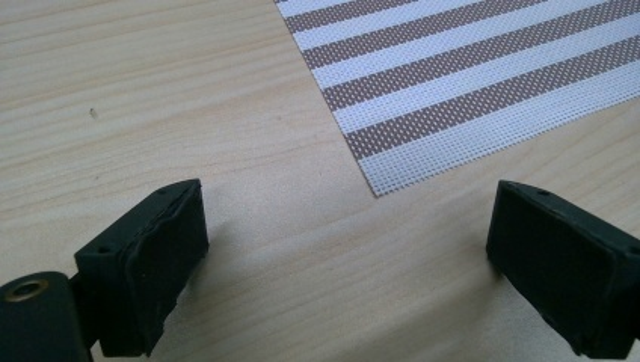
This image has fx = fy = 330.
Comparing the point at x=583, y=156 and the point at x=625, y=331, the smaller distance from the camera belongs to the point at x=625, y=331.
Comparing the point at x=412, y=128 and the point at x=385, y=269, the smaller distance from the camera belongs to the point at x=385, y=269.
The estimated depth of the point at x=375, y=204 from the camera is 10.7 centimetres.
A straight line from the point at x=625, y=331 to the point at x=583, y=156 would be 8.1 centimetres long.
